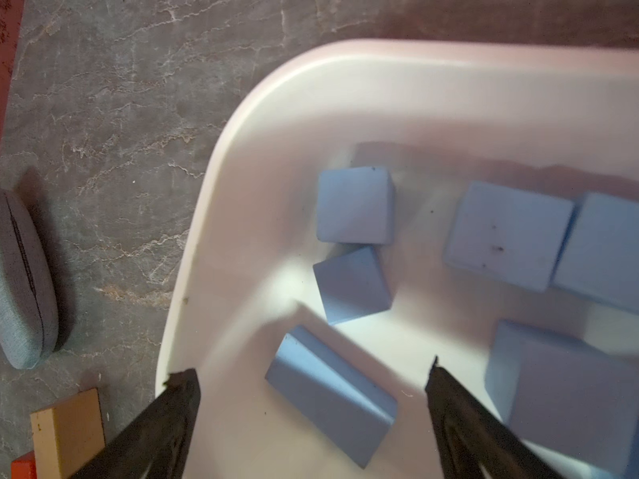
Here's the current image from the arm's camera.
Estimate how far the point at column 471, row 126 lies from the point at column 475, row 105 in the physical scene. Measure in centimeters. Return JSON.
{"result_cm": 1.0}
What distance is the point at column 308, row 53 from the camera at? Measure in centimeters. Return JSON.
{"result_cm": 8.6}
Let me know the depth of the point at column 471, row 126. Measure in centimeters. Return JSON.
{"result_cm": 9.2}
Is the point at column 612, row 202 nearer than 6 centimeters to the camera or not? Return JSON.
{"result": false}
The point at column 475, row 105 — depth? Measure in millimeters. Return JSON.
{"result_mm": 82}
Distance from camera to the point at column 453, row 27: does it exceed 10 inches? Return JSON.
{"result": false}
